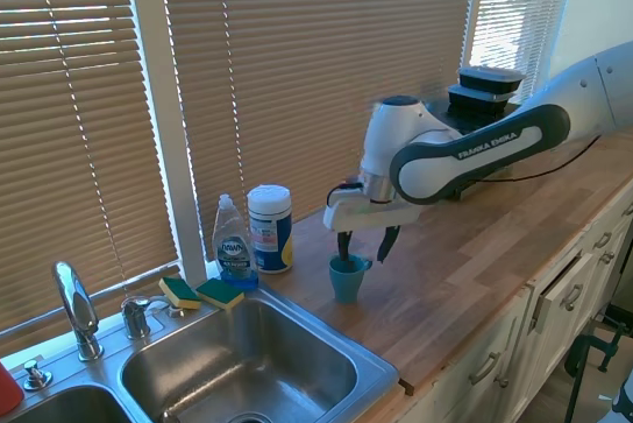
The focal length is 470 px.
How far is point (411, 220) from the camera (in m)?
0.95
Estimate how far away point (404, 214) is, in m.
0.94
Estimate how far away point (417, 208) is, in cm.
93.6
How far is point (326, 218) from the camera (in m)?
0.90
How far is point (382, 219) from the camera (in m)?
0.93
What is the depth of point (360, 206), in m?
0.89
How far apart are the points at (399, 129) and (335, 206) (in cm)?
18.0
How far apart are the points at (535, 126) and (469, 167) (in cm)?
10.1
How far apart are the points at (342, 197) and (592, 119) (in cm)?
40.5
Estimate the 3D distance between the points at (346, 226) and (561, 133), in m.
0.40
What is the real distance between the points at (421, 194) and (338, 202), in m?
0.18
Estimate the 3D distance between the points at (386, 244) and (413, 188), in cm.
26.9
